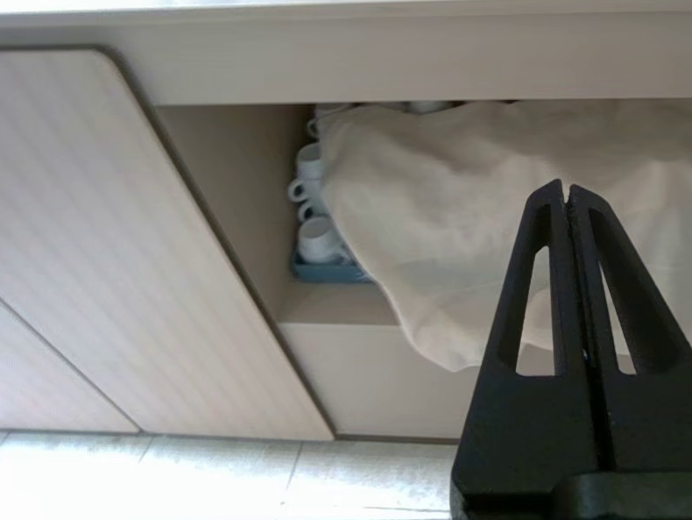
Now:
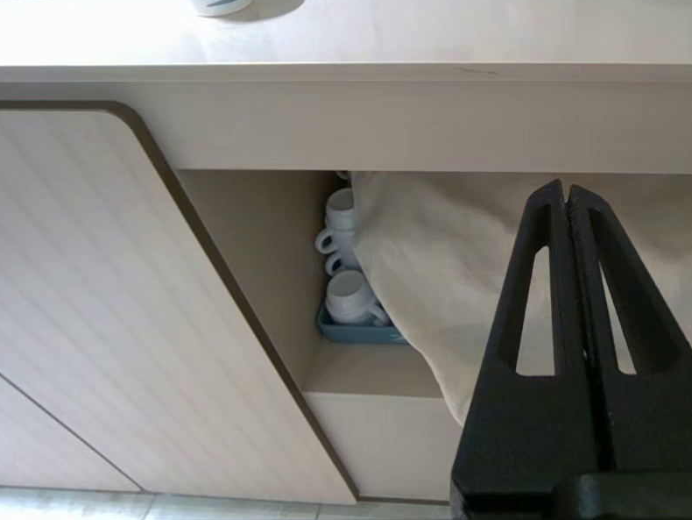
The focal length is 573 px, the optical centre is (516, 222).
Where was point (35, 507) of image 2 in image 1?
[44, 449]
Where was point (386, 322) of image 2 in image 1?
[352, 261]
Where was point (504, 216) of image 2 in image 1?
[450, 160]
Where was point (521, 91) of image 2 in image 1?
[432, 27]
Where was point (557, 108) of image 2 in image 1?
[463, 41]
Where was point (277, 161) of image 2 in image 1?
[239, 96]
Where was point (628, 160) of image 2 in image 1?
[528, 87]
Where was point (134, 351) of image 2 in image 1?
[127, 283]
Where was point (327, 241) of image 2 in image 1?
[298, 190]
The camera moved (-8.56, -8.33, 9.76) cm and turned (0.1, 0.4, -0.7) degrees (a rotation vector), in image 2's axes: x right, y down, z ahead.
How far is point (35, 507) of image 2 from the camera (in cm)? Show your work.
Match in image 1: (44, 449)
Lens distortion: too large to triangulate
Depth ≈ 110.7 cm
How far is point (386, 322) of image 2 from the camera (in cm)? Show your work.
Match in image 1: (352, 261)
Lens distortion: small
Without the rotation = (352, 261) rotated by (-0.1, -0.4, 0.7) degrees = (347, 260)
Shift in y = 260 − 322 = -62 px
Pixels from centre = 260 − 222 = 38 px
Depth = (focal length × move down − pixels from centre × move ahead) ÷ shift = (573 × (-8.33) − 38 × 9.76) ÷ (-62) = (-4773.09 − 370.88) ÷ (-62) = -5143.97 ÷ (-62) = 83.0 cm
